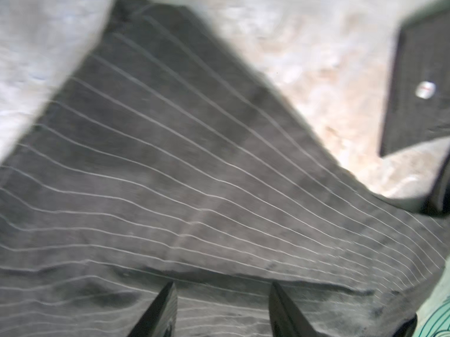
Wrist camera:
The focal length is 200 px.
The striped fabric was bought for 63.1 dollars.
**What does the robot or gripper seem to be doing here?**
It seems to be handling or getting ready to grasp a striped cloth.

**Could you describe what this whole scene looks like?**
A dark grey cloth with thin pale stripes is spread over a pale, mottled surface. Two dark gripper fingertips show at the bottom edge, and a dark flat piece with a small shiny round spot sits at the upper right. A bit of something green with a line pattern peeks in at the lower right corner.

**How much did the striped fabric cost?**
63.1 dollars

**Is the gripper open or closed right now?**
The gripper looks open, with a gap between its two fingertips.

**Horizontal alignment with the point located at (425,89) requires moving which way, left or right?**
right

